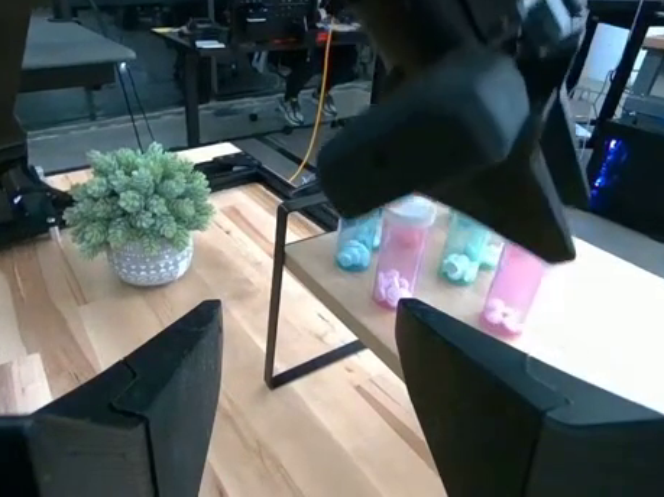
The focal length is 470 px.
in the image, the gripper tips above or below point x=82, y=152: below
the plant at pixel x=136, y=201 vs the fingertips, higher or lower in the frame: higher
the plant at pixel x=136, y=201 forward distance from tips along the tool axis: 0.326 metres
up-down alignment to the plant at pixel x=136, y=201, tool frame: down by 0.067 metres
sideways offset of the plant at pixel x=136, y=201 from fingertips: left by 0.139 metres
